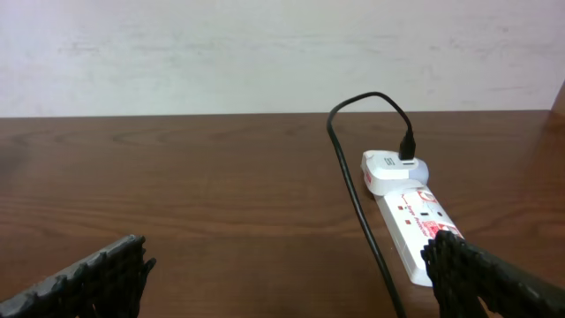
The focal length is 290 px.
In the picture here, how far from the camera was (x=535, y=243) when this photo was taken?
0.984ft

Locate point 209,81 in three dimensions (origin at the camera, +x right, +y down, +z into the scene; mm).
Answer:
(-141, -152, 574)

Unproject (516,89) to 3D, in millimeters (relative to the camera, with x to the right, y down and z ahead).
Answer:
(483, -139, 579)

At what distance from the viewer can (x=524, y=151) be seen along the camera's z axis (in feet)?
1.48

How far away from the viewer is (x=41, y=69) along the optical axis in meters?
0.56

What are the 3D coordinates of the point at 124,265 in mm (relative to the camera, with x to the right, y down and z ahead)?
(-46, 32, 85)

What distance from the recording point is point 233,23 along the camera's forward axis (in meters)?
0.52

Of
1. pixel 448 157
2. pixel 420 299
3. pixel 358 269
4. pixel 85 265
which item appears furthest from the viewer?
pixel 448 157

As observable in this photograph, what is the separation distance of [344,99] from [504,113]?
0.32 m

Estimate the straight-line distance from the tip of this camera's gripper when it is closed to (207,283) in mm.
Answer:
210

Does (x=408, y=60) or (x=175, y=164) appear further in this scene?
(x=408, y=60)

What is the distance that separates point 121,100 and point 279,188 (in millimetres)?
420

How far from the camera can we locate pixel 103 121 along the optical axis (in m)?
0.62

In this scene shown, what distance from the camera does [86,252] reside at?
31.3 cm

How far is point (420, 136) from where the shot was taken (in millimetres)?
501

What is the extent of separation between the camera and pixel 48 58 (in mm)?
554

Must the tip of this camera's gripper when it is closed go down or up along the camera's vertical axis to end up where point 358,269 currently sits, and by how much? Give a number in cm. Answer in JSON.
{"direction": "down", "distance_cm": 7.5}

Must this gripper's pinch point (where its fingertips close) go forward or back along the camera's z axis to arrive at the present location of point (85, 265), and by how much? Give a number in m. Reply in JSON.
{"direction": "back", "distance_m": 0.021}

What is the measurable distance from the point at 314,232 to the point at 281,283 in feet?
0.24

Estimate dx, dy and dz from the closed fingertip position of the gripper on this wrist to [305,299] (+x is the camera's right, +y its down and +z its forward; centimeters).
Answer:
(2.3, 9.2, 16.0)

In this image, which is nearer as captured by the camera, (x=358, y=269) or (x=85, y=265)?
(x=85, y=265)

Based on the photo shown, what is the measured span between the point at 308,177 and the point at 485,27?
0.44 m

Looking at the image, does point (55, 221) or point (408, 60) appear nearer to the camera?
point (55, 221)

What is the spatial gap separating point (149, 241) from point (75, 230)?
0.10m

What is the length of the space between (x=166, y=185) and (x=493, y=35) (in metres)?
0.63

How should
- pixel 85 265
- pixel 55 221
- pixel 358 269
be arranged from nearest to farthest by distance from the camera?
pixel 85 265 < pixel 358 269 < pixel 55 221

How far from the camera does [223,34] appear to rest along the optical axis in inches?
20.90
